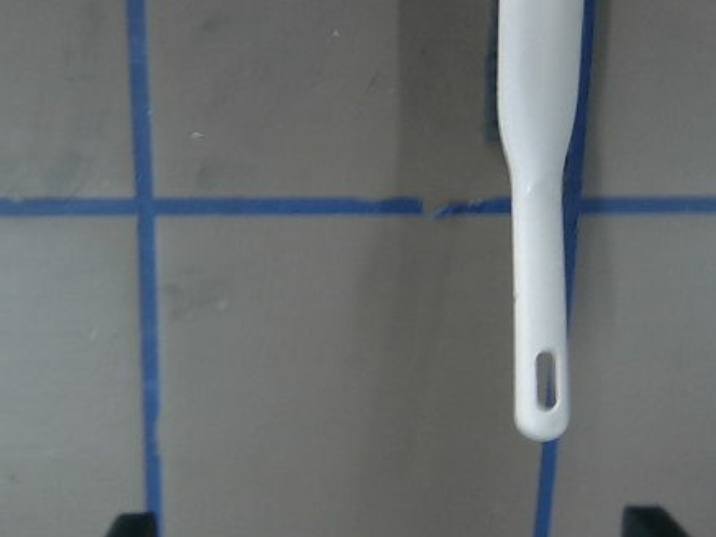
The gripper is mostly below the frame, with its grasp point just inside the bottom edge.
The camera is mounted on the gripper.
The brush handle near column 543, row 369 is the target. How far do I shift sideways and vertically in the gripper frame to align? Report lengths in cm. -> 9.0 centimetres to the right, 2.1 centimetres down
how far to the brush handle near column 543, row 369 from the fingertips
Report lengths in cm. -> 23.0 centimetres
